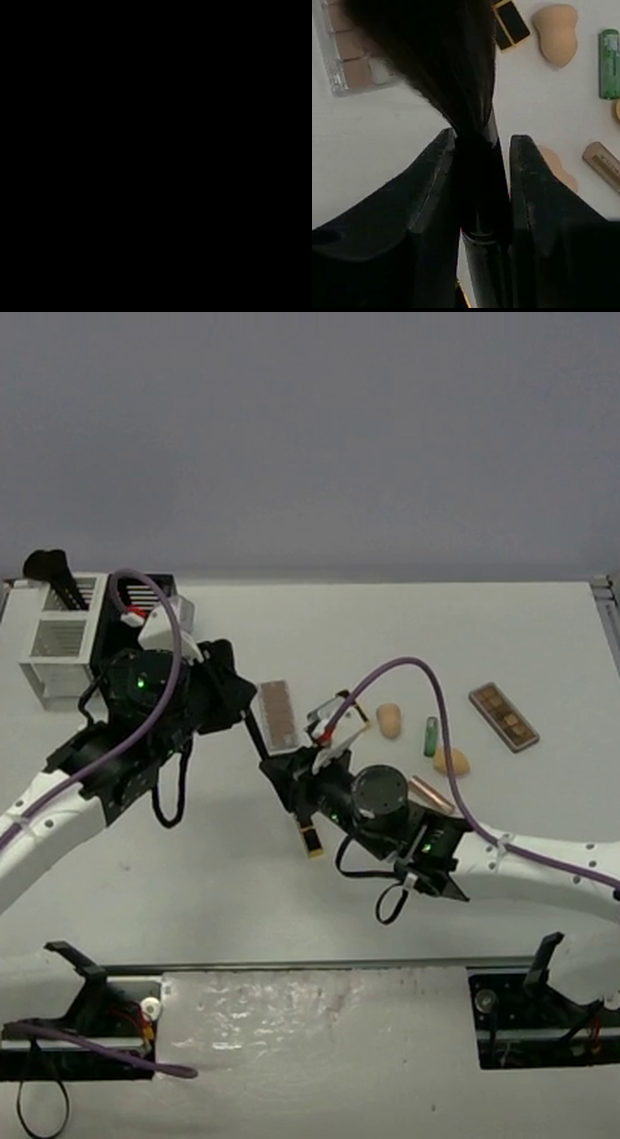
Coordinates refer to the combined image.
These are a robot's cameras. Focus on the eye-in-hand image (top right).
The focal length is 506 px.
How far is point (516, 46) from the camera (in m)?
0.445
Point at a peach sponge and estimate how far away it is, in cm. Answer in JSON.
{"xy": [553, 33], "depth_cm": 43.7}
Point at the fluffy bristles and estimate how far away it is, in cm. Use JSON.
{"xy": [423, 5], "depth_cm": 10.5}
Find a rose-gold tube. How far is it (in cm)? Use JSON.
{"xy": [615, 174], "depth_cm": 45.7}
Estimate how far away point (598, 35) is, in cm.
49.9
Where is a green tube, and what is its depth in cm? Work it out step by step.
Location: (611, 62)
Opposite edges: (610, 28), (610, 100)
Apparent size = 100 - 28 = 72 px
Real size: about 6.9 cm
Depth = focal length * real size / apparent size = 506 * 6.9 / 72 = 48.5 cm
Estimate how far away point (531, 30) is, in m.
0.457
